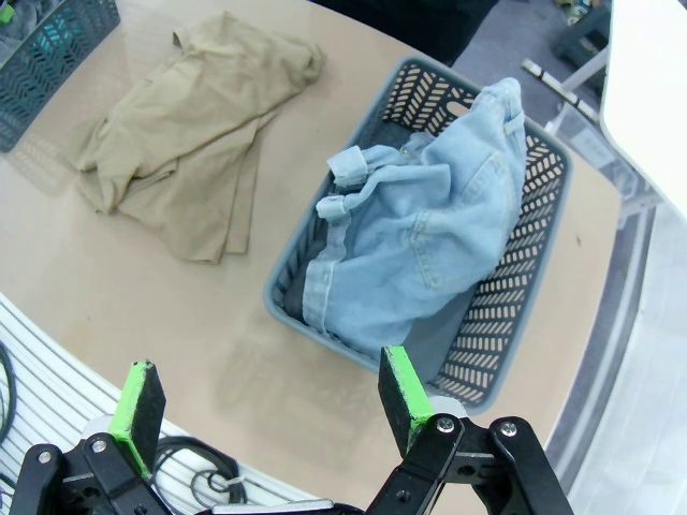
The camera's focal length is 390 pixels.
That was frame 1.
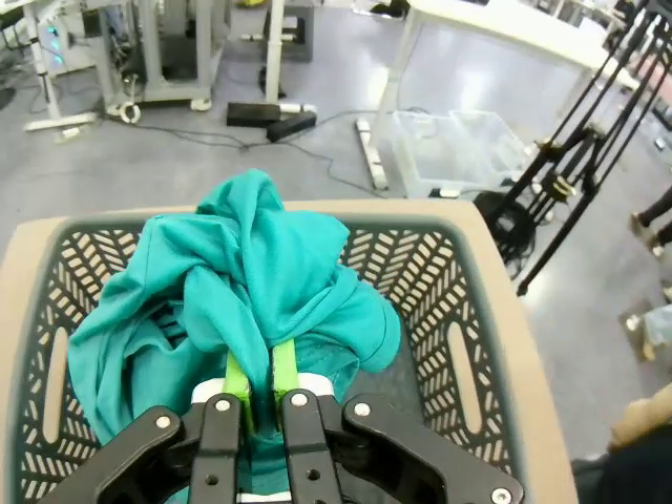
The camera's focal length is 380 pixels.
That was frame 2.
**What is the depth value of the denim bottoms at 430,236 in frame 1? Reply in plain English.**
Its depth is about 12.9 inches.

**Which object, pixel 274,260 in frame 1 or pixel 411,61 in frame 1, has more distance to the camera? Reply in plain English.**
Pixel 274,260 in frame 1 is deeper.

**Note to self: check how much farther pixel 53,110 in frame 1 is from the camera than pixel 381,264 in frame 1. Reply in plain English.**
2.9 inches more distance.

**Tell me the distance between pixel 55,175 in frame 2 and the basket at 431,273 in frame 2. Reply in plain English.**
About 74.0 inches apart.

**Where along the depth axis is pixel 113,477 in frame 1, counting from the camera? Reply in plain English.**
Roughly 2.7 inches from the viewpoint.

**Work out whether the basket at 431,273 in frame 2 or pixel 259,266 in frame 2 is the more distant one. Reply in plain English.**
The basket at 431,273 in frame 2 is the farther one.

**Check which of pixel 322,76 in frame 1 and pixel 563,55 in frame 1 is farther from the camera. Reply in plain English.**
Pixel 563,55 in frame 1 is deeper.

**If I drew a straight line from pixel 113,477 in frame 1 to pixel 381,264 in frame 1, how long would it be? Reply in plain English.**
Close to 11.7 inches.

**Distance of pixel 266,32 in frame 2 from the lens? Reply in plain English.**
Somewhere near 85.0 inches.

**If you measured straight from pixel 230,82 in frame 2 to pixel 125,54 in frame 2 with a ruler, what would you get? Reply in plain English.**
It comes to 26.2 inches.

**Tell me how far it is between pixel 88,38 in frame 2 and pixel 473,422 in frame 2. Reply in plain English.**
~81.8 inches

